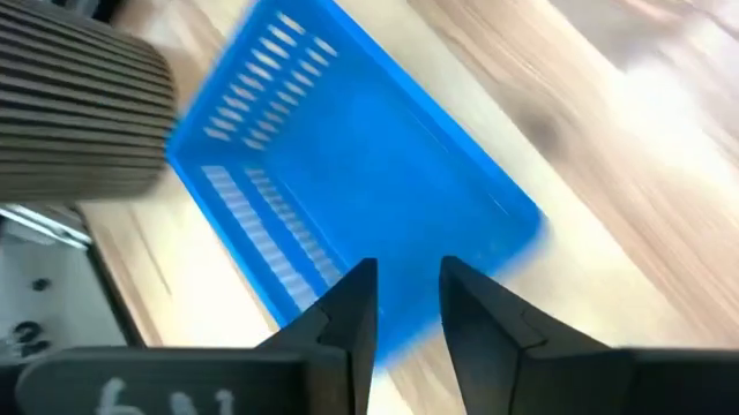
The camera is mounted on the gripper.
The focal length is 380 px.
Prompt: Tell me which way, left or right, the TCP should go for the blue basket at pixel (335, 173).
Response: Left

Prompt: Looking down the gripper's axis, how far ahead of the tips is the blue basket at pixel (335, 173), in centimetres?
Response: 10.6 centimetres

